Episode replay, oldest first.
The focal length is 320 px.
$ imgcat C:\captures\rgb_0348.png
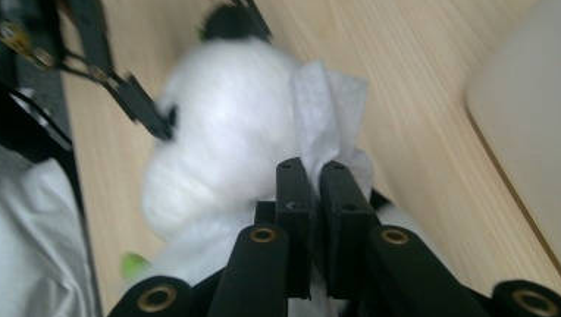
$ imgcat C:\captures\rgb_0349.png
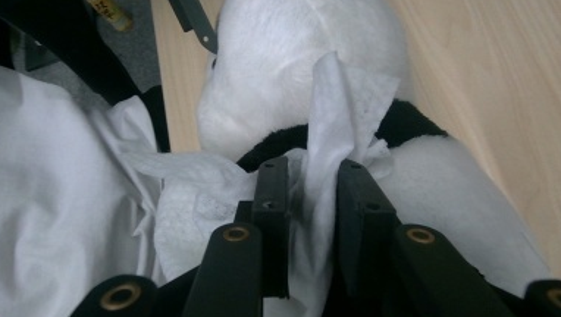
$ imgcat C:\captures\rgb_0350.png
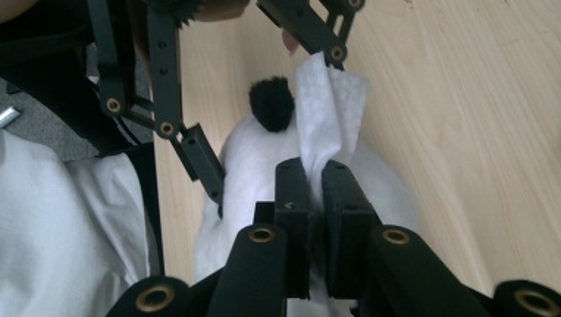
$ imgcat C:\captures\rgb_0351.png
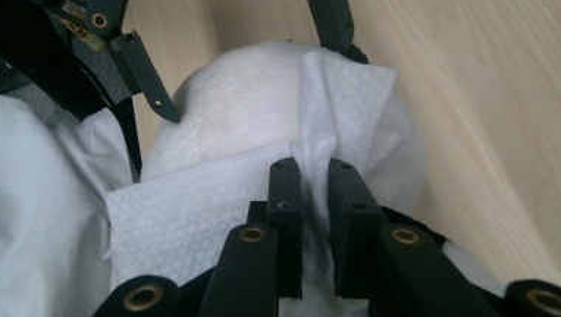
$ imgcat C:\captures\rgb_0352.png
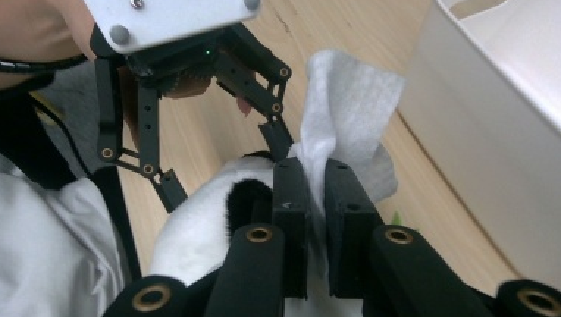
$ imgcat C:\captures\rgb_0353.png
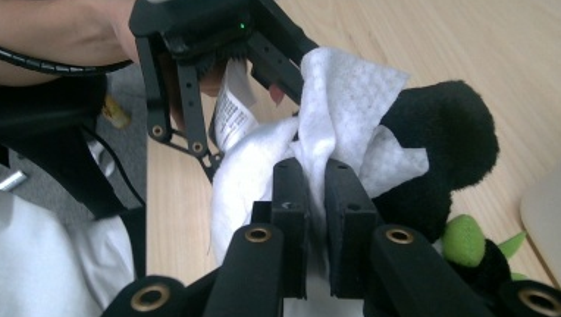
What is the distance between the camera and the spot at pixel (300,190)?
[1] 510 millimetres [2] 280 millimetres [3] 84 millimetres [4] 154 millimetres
3
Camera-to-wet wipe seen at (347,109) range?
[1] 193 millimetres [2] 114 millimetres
2
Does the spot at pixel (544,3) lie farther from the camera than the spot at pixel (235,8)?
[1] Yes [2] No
1
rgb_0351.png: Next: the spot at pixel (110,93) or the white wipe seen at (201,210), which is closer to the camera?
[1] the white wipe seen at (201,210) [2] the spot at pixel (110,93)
1
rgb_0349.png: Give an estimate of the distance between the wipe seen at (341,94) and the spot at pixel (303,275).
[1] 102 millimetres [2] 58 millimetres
2
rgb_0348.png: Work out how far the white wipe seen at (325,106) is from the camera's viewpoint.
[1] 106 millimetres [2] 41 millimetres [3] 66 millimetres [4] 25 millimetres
1
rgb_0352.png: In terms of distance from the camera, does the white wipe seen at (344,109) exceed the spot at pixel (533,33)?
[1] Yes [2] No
2
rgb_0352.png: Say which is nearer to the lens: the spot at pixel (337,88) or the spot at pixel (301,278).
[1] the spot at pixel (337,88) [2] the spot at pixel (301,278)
2
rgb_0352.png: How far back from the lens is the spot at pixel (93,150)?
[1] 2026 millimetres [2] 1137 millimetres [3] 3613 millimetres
2
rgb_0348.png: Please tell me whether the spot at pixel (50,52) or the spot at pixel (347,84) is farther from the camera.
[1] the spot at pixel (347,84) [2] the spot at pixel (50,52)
2
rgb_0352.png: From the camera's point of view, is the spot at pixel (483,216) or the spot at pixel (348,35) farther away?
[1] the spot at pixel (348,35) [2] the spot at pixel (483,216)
1
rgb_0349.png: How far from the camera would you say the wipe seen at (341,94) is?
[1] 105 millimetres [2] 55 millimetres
1
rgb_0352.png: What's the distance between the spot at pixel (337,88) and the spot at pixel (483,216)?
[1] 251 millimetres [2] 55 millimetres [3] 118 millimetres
1
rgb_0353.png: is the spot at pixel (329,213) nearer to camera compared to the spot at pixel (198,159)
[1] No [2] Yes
2
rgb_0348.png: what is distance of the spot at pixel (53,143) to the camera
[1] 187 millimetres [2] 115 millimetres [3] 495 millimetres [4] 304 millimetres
3
